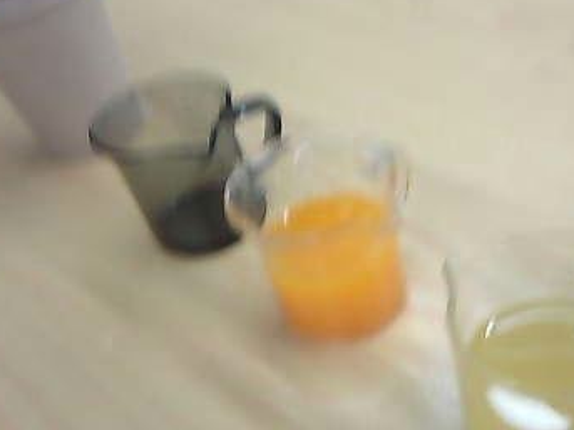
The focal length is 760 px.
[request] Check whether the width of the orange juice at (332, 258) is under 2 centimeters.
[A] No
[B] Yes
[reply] [A]
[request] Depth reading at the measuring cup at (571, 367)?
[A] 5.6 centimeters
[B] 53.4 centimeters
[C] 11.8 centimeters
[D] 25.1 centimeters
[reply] [D]
